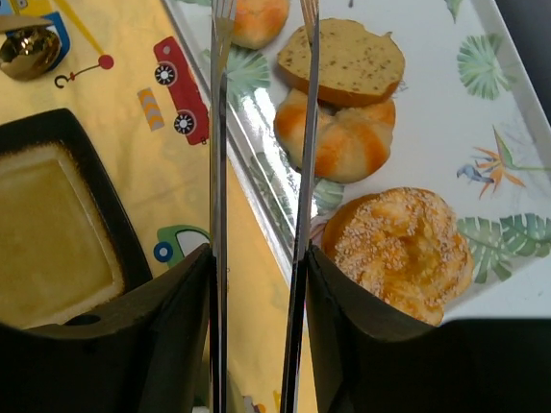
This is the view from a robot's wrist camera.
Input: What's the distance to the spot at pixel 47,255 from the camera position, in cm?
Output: ~33.6cm.
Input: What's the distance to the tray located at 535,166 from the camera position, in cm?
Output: ~40.9cm.
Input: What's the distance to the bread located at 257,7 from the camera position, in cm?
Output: ~33.0cm.
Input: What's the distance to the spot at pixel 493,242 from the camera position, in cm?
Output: ~40.1cm.
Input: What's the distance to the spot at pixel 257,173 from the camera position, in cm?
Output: ~36.6cm.
